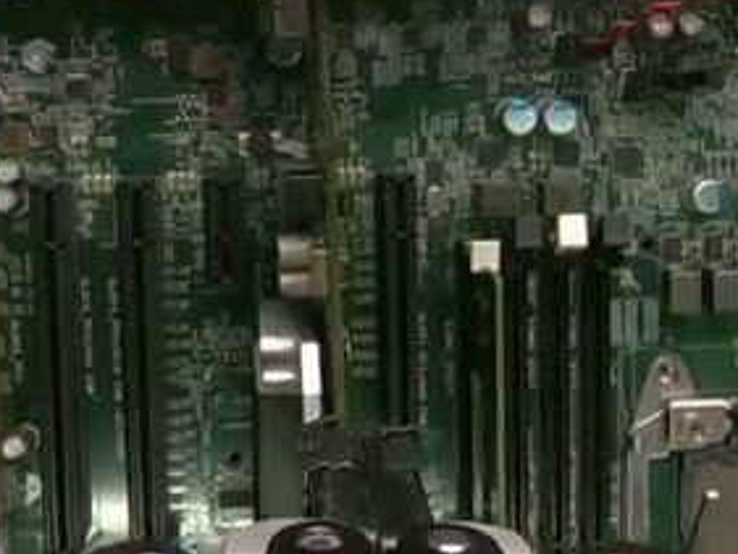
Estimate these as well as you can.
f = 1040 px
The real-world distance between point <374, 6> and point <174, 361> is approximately 3.9 in.
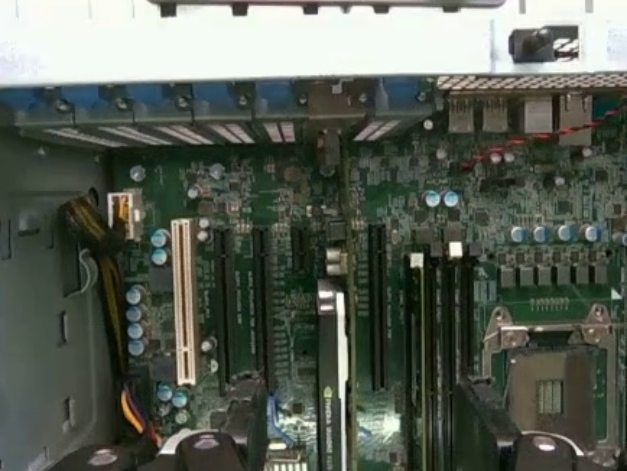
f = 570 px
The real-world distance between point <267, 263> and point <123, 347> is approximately 3.5 in.
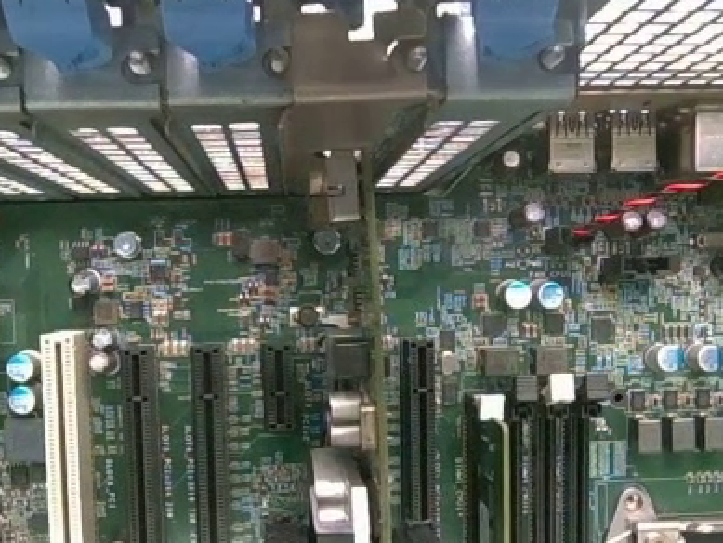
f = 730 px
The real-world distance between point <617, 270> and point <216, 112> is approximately 5.9 in.
